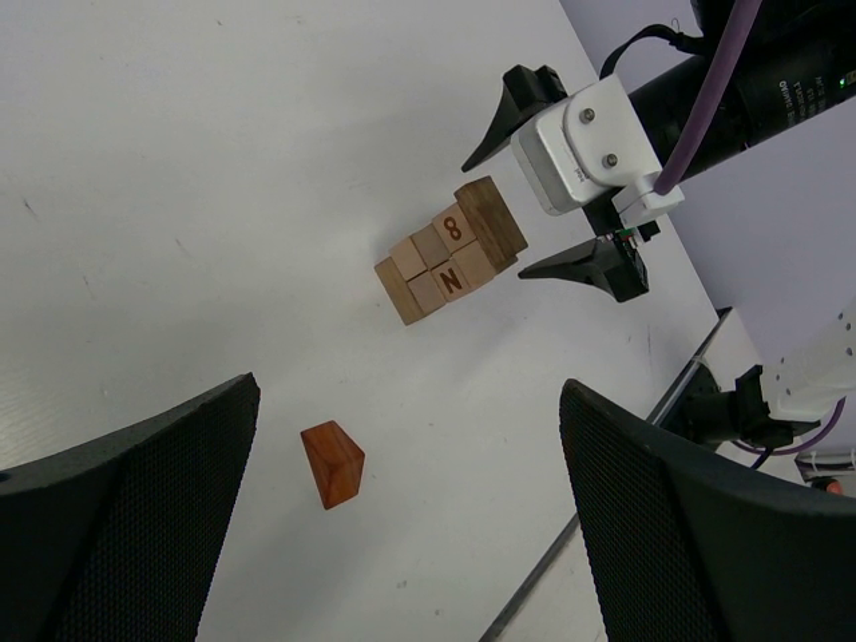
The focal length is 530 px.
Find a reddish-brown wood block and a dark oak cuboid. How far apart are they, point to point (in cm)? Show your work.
Reddish-brown wood block: at (337, 458), depth ≈ 36.7 cm
Dark oak cuboid: at (474, 240), depth ≈ 37.5 cm
Offset in the image plane ≈ 18.2 cm
Depth offset = 37.5 - 36.7 = 0.8 cm
Straight-line distance = sqrt(offset in the image plane^2 + depth offset^2) = sqrt(18.2^2 + 0.8^2) = 18.2 cm
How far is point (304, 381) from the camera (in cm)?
39.3
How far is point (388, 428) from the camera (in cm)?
42.6
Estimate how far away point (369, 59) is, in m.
0.527
